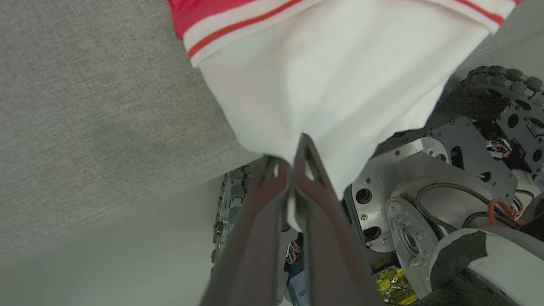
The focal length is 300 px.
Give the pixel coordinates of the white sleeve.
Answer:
[331, 81]

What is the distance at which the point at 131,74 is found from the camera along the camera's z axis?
16.2cm

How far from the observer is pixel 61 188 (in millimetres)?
179

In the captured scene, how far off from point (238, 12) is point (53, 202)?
0.517ft

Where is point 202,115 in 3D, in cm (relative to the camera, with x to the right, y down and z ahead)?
(-4.2, -2.4, 18.1)

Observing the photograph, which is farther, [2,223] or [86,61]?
[2,223]

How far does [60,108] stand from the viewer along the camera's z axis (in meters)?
0.161

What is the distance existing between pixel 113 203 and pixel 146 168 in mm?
32

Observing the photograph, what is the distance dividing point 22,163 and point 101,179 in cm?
4.2

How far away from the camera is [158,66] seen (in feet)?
0.535

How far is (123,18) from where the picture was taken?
149mm

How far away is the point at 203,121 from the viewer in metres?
0.183

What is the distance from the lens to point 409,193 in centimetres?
41.8

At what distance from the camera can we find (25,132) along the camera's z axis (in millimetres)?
162

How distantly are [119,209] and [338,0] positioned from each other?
0.588 ft

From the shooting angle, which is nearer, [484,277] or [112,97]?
[112,97]

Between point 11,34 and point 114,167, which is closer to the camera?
point 11,34

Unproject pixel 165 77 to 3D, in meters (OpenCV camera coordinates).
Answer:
(-0.060, -0.043, 0.166)
